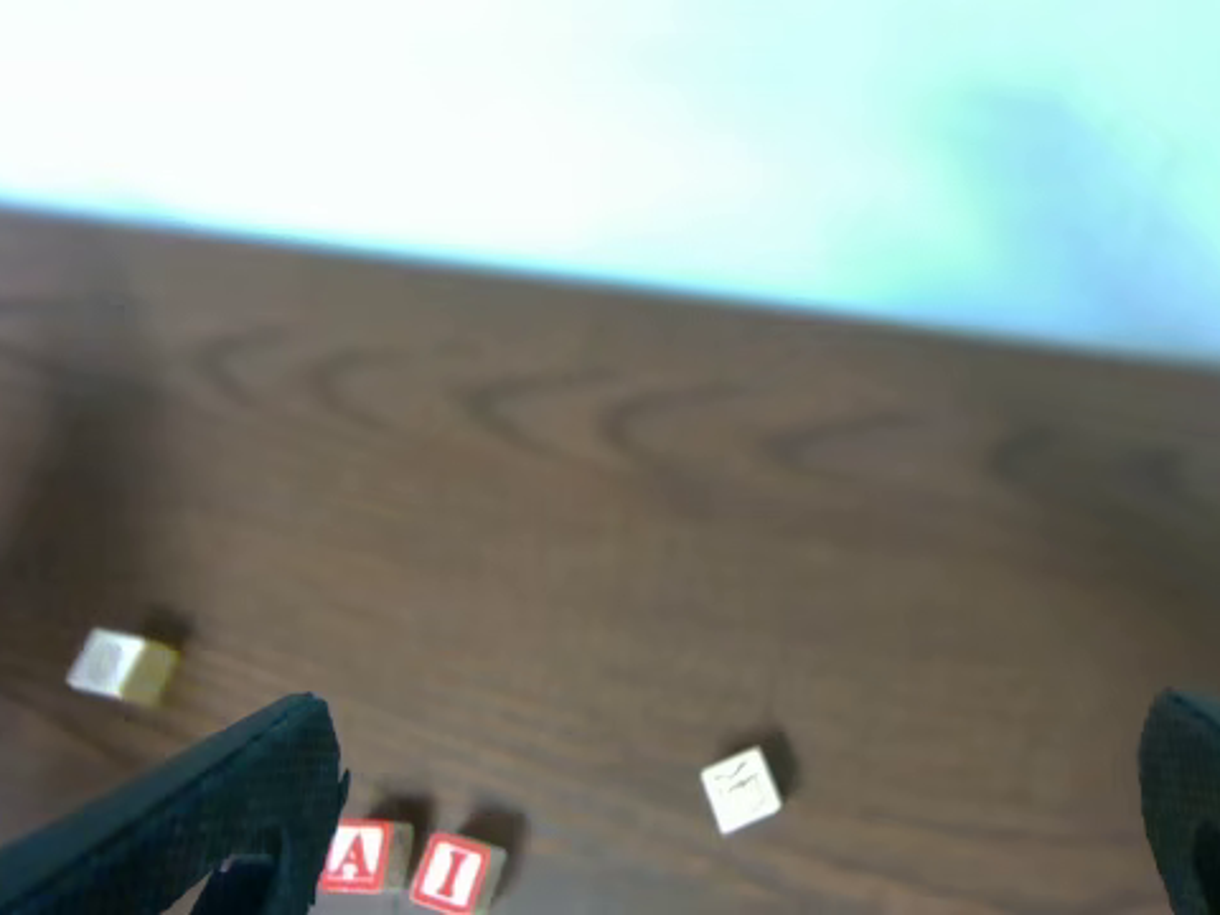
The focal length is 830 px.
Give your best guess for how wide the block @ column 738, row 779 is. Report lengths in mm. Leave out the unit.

32

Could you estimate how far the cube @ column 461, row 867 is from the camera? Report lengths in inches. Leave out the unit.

15.1

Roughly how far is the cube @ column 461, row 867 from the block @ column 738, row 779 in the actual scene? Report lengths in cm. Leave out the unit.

13.6

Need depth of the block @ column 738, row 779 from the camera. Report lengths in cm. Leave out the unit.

39.9

